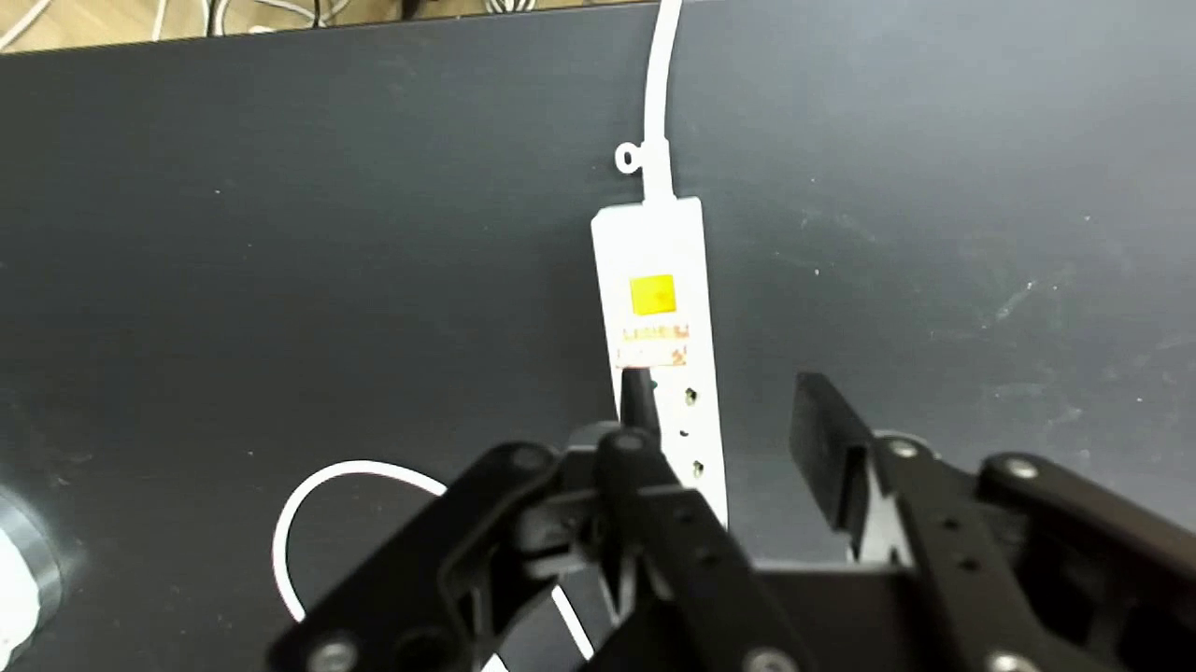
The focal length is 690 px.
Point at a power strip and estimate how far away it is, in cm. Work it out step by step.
Location: (649, 239)
Opposite edges: (611, 369), (714, 360)
Size in pixels = √((714 - 611)² + (369 - 360)²) = 103 px
Actual size ≈ 5.0 cm
Distance from the camera = focal length · actual size / size in pixels = 690 · 5.0 / 103 = 33.5 cm
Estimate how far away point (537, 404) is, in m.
0.396
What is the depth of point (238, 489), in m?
0.458
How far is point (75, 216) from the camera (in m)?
0.417
